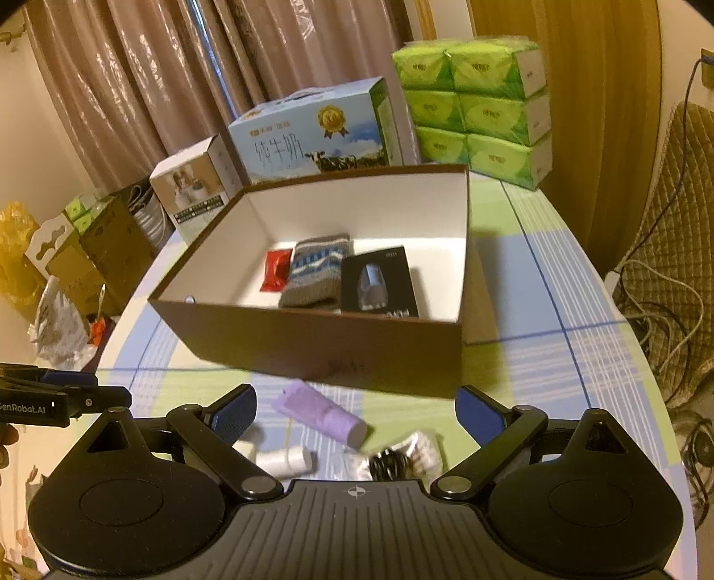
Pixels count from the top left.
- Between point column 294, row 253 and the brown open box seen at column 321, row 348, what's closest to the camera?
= brown open box seen at column 321, row 348
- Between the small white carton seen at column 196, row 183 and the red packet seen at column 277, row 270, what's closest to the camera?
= red packet
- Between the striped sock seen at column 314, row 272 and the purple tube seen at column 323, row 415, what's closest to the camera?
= purple tube
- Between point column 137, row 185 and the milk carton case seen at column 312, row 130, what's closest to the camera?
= milk carton case seen at column 312, row 130
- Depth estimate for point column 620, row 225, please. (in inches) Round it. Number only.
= 27
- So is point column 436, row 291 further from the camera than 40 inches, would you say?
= No.
